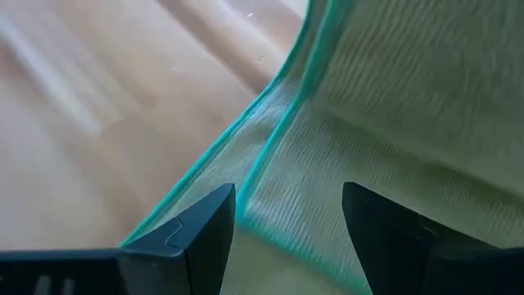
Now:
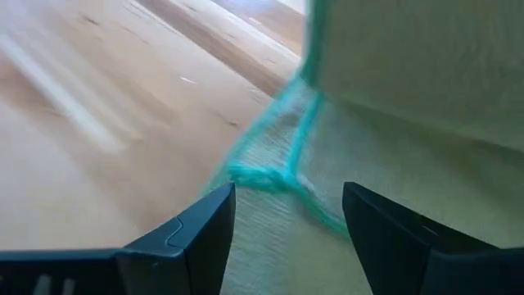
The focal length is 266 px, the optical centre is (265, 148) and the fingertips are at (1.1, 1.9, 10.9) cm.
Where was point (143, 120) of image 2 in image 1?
[126, 104]
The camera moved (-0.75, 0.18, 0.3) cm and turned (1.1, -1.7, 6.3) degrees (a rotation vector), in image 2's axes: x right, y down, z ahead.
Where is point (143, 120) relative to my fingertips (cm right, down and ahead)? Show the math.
In image 1: (126, 104)
Lens distortion: small, but the shift is too small to rely on once the turn is undone
Depth by eye ≈ 14.0 cm
Right of the camera = (x - centre x) · depth / focal length = (143 - 265) · 14.0 / 266 = -6.4 cm
Down from the camera = (y - centre y) · depth / focal length = (120 - 148) · 14.0 / 266 = -1.5 cm
Offset = (right, down, depth) - fingertips = (-6.4, -1.5, 14.0) - (1.1, 1.9, 10.9) = (-7.5, -3.4, 3.1) cm
If I closed now, would that point be between the fingertips? no
